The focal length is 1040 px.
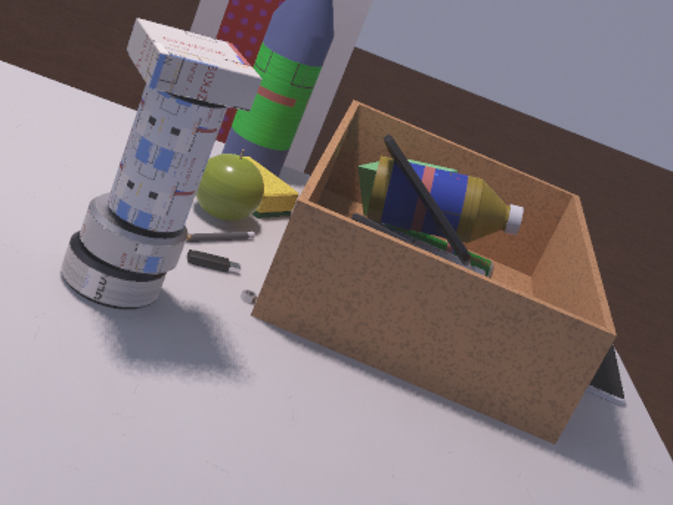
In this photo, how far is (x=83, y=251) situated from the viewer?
0.848 m

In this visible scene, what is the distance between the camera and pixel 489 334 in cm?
91.2

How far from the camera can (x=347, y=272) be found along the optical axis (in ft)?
2.984

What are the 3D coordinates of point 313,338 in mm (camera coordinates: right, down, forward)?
(-21, 78, 937)

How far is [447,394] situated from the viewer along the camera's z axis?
0.939m

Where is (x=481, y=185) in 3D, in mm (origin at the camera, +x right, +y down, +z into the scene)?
(148, -68, 1050)

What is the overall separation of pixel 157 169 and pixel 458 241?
307 mm

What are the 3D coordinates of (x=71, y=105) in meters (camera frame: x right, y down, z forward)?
(-0.313, -0.174, 1.227)

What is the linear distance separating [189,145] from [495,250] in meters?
0.584

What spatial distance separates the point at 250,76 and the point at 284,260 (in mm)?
186

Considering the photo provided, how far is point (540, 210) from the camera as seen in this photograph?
1271 mm

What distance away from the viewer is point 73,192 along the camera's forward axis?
1021 millimetres

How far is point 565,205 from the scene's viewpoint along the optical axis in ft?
4.148

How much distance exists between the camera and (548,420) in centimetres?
93.4

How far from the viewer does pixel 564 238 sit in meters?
1.208
